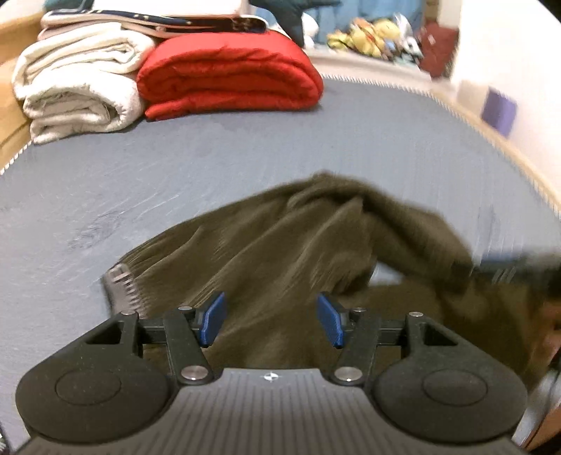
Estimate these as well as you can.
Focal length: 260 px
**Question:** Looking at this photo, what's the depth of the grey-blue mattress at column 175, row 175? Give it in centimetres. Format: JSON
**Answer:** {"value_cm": 54.0}

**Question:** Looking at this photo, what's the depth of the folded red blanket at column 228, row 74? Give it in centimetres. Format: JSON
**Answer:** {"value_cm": 66.9}

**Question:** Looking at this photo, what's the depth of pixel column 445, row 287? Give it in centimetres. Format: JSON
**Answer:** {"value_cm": 31.3}

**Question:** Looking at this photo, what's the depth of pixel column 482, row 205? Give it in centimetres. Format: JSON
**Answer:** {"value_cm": 51.2}

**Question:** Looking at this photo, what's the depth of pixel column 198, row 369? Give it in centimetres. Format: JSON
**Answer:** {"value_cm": 6.2}

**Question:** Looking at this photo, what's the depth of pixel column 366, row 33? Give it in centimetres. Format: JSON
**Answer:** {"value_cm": 113.5}

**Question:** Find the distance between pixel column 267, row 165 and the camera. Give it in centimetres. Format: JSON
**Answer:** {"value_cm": 57.1}

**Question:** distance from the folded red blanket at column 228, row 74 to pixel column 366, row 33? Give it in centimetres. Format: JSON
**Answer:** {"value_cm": 109.5}

